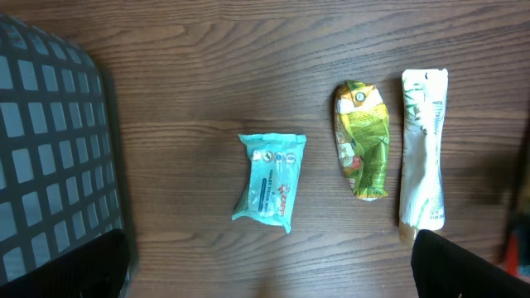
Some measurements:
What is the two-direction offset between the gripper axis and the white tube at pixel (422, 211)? 182 mm right / 128 mm down
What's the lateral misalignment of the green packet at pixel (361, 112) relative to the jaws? 104 mm right
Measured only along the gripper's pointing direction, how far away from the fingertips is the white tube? about 176 mm
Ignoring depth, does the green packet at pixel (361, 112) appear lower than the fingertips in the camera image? no
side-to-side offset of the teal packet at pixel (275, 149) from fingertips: 12 mm right
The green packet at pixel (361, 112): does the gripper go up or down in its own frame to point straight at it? down
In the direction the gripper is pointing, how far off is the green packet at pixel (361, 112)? about 210 mm
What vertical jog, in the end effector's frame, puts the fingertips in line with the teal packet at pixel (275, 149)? 77 mm down
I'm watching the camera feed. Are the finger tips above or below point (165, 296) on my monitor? above
